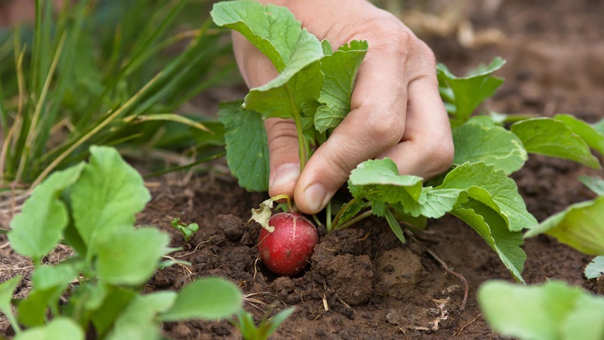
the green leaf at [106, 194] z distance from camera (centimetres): 40.0
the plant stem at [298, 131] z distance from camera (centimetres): 48.5
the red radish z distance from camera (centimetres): 46.6
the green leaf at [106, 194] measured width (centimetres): 4.0
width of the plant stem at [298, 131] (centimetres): 0.4
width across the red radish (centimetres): 2.8
